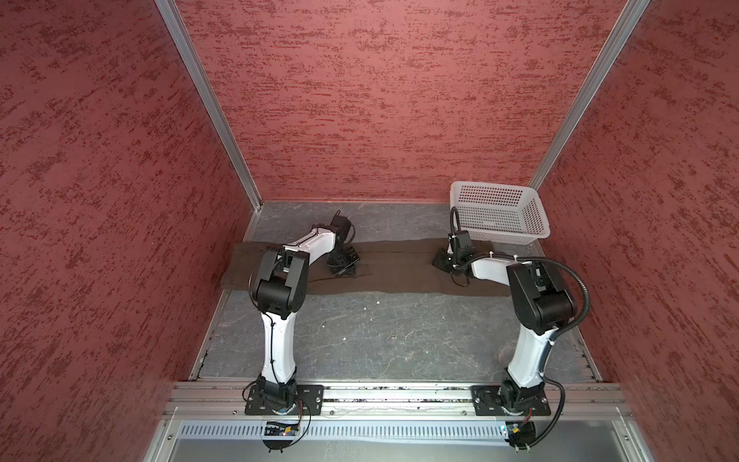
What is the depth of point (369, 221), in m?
1.18
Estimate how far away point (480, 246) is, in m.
1.10
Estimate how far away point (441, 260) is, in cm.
94.0
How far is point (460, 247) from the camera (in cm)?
82.8
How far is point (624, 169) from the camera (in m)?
0.77
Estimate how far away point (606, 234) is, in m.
0.83
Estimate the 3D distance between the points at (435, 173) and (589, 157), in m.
0.51
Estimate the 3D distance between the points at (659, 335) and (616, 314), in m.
0.12
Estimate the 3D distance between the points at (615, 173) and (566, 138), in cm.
26.2
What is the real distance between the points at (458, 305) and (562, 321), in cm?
42.0
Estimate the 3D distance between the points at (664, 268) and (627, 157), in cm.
30.4
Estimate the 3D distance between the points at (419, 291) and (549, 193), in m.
0.66
